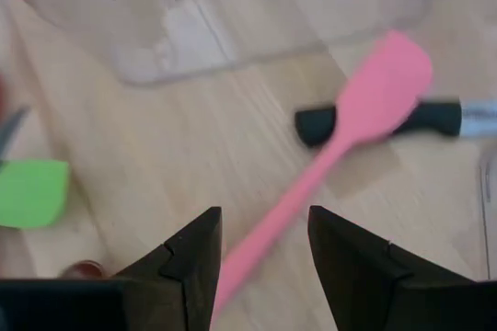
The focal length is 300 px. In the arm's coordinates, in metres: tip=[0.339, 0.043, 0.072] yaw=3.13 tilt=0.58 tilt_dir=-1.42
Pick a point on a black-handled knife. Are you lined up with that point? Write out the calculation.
Black-handled knife: at (436, 118)
Spot straight below the gripper: (265, 222)
Gap right in the picture ~ 0.107 m
Gap up in the picture ~ 0.064 m
Picture right, in the arm's axes = (cos(yaw), sin(yaw)) = (cos(3.13), sin(3.13)) = (-1.000, 0.012)
Picture up, in the arm's axes = (-sin(yaw), cos(yaw)) = (-0.012, -1.000)
Move = gap right * picture right + gap up * picture up = 0.107 * (-1.000, 0.012) + 0.064 * (-0.012, -1.000) = (-0.108, -0.063) m
New position = tip + move = (0.339, 0.043) + (-0.108, -0.063) = (0.231, -0.020) m
Length of the move = sqrt((-0.108)**2 + (-0.063)**2) = 0.125 m
Lined up (within 0.02 m)? 0.125 >= 0.02, so no
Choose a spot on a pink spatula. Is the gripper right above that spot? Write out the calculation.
Pink spatula: at (344, 138)
Spot straight below the gripper: (265, 222)
Gap right in the picture ~ 0.048 m
Gap up in the picture ~ 0.050 m
Picture right, in the arm's axes = (cos(yaw), sin(yaw)) = (cos(3.13), sin(3.13)) = (-1.000, 0.012)
Picture up, in the arm's axes = (-sin(yaw), cos(yaw)) = (-0.012, -1.000)
Move = gap right * picture right + gap up * picture up = 0.048 * (-1.000, 0.012) + 0.050 * (-0.012, -1.000) = (-0.049, -0.049) m
New position = tip + move = (0.339, 0.043) + (-0.049, -0.049) = (0.290, -0.006) m
Length of the move = sqrt((-0.049)**2 + (-0.049)**2) = 0.069 m
Lined up (within 0.02 m)? 0.069 >= 0.02, so no
